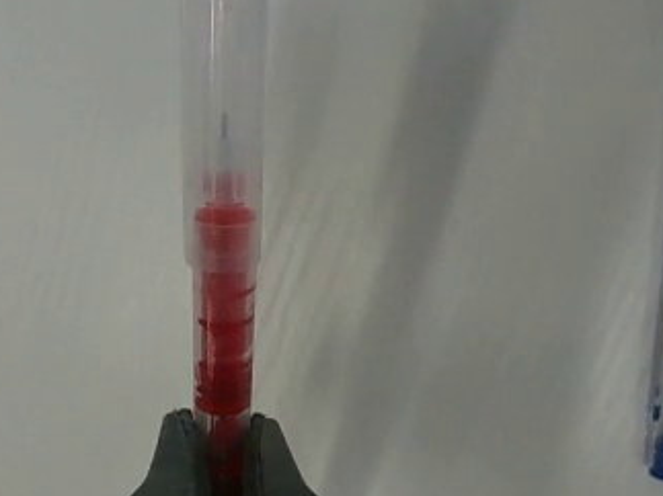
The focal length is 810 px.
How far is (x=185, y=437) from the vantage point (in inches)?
4.91

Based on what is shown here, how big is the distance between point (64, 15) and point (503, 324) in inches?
4.89

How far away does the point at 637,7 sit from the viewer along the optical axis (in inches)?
6.53

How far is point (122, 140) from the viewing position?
0.190m

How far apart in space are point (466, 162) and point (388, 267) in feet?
0.089

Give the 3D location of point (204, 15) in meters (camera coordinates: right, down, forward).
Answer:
(-0.028, -0.051, 0.181)

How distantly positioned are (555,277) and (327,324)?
0.049 metres

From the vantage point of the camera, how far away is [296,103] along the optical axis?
18.1cm

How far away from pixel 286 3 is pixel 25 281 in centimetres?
9.3

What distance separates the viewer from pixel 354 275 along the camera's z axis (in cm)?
18.0

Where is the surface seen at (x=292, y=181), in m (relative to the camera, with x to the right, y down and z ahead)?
(-0.009, -0.015, 0.182)

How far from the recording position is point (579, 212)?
17.0 centimetres

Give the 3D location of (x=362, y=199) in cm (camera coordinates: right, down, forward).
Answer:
(0.6, -1.0, 17.9)

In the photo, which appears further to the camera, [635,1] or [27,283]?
[27,283]

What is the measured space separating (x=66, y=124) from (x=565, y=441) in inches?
5.33

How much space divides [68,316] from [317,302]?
64 millimetres

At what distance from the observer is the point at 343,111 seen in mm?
179

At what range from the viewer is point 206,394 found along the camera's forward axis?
129 mm

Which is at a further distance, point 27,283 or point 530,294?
point 27,283

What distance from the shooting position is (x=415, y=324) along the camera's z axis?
6.99 inches
